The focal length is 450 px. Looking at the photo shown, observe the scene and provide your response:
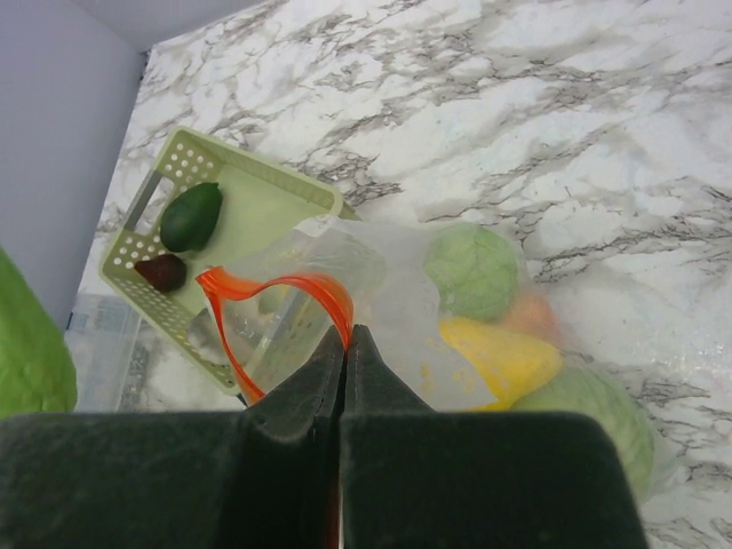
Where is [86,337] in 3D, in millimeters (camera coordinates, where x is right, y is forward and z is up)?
(-403, 634, -87)

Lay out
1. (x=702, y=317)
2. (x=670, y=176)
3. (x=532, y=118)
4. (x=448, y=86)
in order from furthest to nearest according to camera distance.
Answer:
(x=448, y=86) > (x=532, y=118) > (x=670, y=176) > (x=702, y=317)

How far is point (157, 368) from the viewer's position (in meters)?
0.570

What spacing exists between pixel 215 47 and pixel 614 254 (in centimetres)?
66.1

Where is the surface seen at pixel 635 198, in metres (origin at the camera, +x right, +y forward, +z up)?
(0.215, 0.360, 0.063)

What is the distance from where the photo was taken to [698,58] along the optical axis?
0.366 m

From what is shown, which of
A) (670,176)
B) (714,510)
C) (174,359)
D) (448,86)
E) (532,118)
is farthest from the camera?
(174,359)

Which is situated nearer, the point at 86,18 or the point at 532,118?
the point at 532,118

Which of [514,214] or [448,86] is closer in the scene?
[514,214]

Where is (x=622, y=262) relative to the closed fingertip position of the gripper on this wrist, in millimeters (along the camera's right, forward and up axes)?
(206, 203, 31)

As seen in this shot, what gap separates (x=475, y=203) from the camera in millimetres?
425

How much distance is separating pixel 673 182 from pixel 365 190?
0.923 ft

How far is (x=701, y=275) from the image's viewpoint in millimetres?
325

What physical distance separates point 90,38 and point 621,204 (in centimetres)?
87.4

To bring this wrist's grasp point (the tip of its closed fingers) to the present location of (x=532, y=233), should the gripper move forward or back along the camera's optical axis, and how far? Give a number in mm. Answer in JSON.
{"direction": "forward", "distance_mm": 243}

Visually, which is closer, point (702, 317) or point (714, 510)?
point (714, 510)

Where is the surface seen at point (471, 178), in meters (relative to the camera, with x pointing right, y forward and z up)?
(0.099, 0.433, 0.094)

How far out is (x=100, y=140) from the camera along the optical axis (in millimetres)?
786

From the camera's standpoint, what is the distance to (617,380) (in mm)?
327

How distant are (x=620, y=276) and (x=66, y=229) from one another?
2.642ft

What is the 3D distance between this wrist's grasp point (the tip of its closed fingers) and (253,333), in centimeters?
27.2

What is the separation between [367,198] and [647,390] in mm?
310

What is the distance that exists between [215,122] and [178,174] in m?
0.131

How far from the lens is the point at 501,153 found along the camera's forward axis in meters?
0.426

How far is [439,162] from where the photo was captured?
0.455m

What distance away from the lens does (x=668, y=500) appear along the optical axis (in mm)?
300

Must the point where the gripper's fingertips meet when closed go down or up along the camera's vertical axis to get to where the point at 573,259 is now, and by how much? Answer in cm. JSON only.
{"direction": "up", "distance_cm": 3.4}
